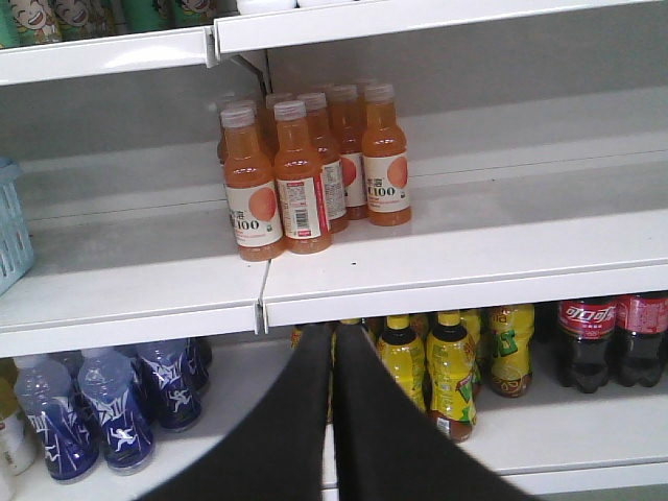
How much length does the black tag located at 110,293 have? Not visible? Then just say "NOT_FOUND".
NOT_FOUND
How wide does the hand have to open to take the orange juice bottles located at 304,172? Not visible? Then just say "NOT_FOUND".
Looks like 58 mm.
